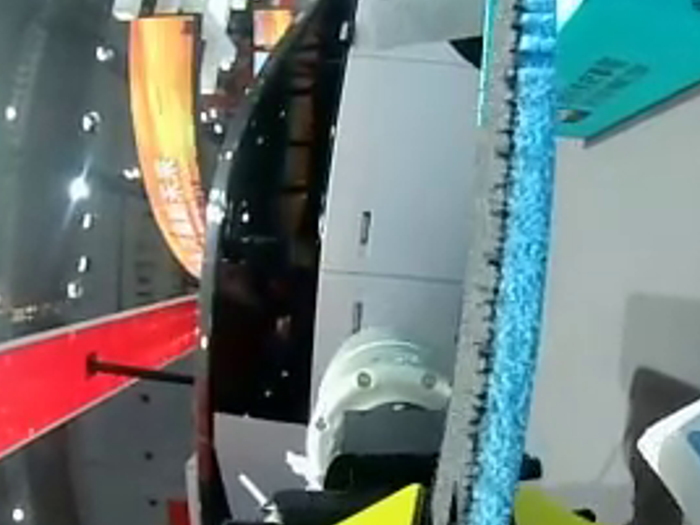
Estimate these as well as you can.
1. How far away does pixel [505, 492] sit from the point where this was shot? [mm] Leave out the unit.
70
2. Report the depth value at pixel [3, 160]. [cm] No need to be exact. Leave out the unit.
465
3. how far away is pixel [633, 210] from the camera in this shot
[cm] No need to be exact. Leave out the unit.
49
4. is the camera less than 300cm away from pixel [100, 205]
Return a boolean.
False
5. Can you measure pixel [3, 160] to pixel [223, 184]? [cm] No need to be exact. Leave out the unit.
354
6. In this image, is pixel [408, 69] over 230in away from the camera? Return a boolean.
False
